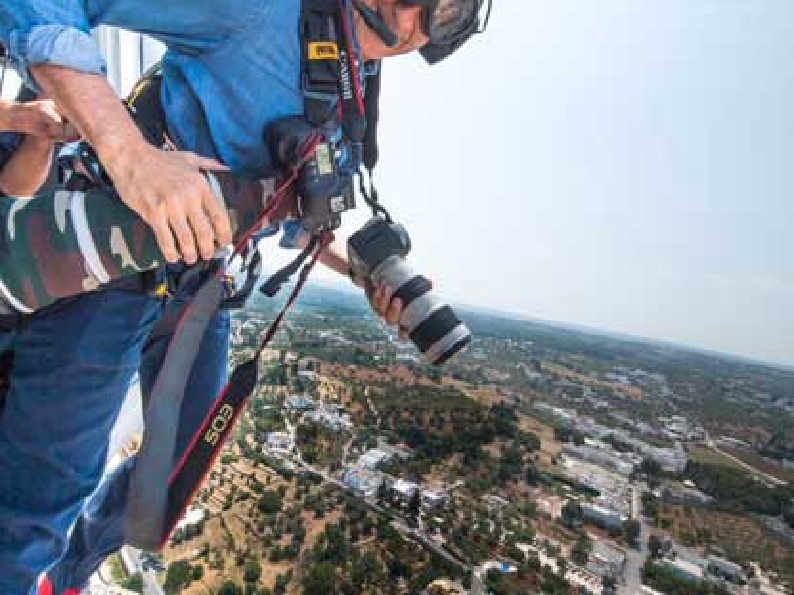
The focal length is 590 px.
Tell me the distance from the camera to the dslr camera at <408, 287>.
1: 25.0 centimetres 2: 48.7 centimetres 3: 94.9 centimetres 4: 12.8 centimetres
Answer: 3
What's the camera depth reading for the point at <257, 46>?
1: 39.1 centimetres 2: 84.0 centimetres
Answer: 2
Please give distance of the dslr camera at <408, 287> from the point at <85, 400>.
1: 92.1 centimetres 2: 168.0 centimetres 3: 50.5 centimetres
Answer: 3
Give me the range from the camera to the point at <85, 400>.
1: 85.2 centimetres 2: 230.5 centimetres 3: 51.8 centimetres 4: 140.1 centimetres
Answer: 1
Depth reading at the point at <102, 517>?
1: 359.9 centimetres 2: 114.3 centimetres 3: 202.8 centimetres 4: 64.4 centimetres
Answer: 2
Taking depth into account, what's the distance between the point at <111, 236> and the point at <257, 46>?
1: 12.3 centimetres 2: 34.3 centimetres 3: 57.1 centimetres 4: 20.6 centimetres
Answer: 2
